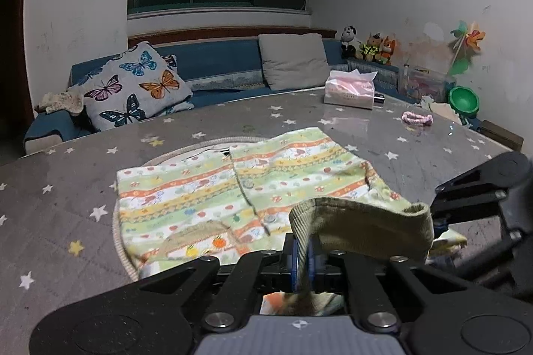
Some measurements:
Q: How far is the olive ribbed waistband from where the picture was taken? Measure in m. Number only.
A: 0.150
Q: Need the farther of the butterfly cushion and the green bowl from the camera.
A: green bowl
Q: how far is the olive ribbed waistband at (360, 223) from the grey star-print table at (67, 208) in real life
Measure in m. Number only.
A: 0.357
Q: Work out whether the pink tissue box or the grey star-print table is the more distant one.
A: pink tissue box
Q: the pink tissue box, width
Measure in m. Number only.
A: 0.121
